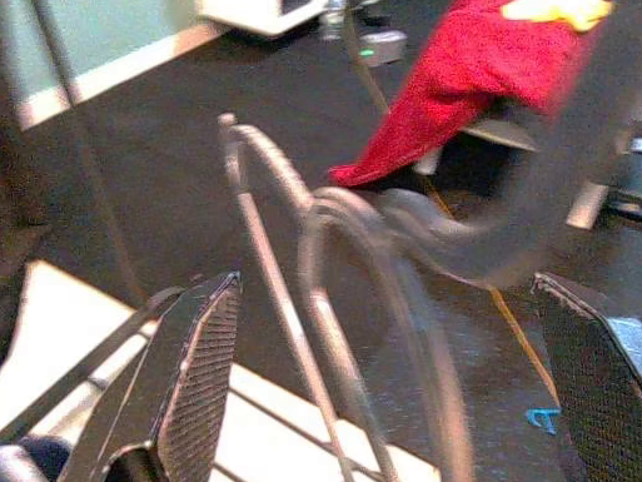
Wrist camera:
Q1. Need depth of the spot at 172,478 from the camera. Use a full sentence.
A1. In this image, the depth of the spot at 172,478 is roughly 0.073 m.

Q2. What distance is the spot at 635,397 from the camera at? Use a full sentence.
A2. Along the camera's viewing axis, the spot at 635,397 is 0.072 m out.

Q3. what depth is the spot at 600,376 at
Use a full sentence.
A3. In this image, the depth of the spot at 600,376 is roughly 0.082 m.

Q4. What is the distance between the spot at 565,3 and the spot at 590,472, measured point to point? Use a full sentence.
A4. Going straight from the spot at 565,3 to the spot at 590,472 covers 1.281 m.

Q5. From this vantage point, how far off is the spot at 606,460? Use a full sentence.
A5. Seen from the camera, the spot at 606,460 lies at a depth of 0.079 m.

Q6. Estimate the camera's range to the spot at 590,472. Use a full sentence.
A6. As far as I can tell, the spot at 590,472 is 0.083 m from the camera.

Q7. Of the spot at 590,296 and the spot at 565,3, is the latter farther from the camera? (yes/no)
A7. yes

Q8. Taking depth into account, what's the distance between the spot at 606,460 and the spot at 635,397? Use a full sentence.
A8. The distance from the spot at 606,460 to the spot at 635,397 is 0.013 m.

